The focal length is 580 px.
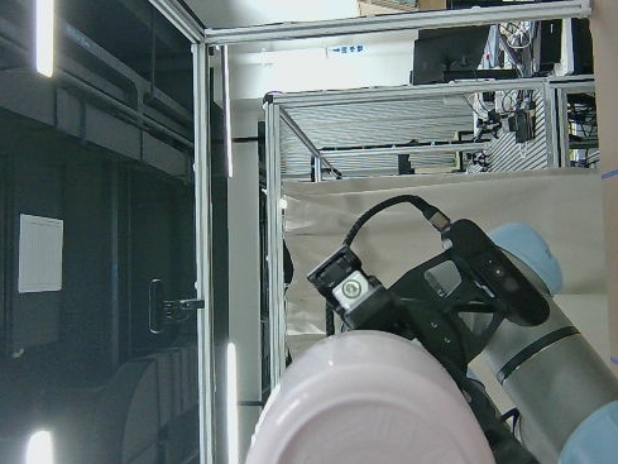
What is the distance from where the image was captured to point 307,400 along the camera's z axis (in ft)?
0.69

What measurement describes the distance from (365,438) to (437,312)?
16.5 cm

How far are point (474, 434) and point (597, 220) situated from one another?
1.81m

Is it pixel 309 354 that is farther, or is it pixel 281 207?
pixel 281 207

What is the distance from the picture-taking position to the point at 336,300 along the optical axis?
34.7 cm

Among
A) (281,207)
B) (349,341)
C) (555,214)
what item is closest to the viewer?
(349,341)

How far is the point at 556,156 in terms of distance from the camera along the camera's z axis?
1.88 metres

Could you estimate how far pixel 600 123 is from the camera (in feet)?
4.16

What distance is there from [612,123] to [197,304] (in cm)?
99.4

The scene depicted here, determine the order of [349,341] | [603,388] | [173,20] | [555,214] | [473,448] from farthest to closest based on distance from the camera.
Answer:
[555,214] → [173,20] → [603,388] → [349,341] → [473,448]

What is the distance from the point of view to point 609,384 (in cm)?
37.1

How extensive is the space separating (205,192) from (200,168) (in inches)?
2.30

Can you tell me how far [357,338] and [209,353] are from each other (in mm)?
1213

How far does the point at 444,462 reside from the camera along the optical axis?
0.659ft

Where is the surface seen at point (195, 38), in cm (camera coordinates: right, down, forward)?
(-26.8, -45.6, 137.2)

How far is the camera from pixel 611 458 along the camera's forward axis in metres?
0.35

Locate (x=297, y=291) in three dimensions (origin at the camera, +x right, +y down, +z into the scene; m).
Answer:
(-0.038, 0.200, 1.978)

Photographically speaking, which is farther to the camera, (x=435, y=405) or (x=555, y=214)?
(x=555, y=214)

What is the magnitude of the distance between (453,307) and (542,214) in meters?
1.61

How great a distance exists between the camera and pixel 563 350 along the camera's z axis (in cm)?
38.4

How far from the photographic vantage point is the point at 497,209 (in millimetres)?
1863

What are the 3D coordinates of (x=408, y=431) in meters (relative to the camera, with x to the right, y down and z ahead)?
(0.035, 0.069, 0.203)

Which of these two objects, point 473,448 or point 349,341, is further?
point 349,341
